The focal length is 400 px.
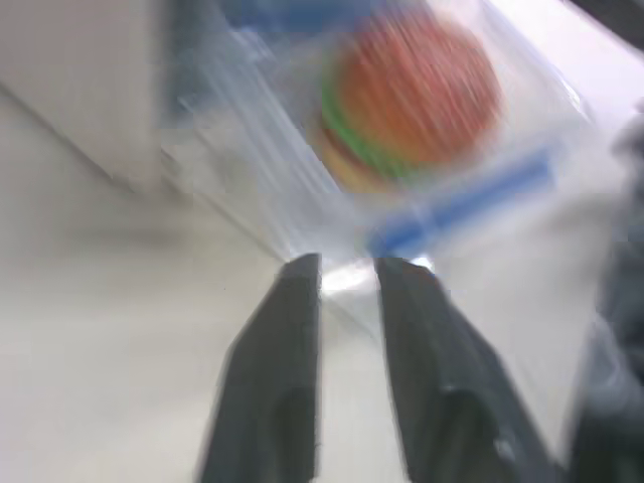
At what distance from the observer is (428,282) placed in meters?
0.077

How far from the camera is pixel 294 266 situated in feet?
0.284

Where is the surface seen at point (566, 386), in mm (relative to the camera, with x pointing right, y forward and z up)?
(146, 236, -87)

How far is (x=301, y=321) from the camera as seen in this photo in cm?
6.9

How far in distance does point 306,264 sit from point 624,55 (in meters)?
0.534

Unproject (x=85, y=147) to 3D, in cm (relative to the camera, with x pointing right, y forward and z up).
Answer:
(-12.6, 20.9, 5.1)

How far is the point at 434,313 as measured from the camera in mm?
69

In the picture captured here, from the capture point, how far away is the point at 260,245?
0.223m

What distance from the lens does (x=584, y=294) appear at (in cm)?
27.4

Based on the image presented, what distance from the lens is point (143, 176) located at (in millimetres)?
206

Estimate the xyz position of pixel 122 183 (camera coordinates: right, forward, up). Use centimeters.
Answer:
(-11.1, 21.8, 3.3)

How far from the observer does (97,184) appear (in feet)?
0.704

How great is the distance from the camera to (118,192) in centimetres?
21.6

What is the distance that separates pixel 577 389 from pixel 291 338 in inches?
9.65
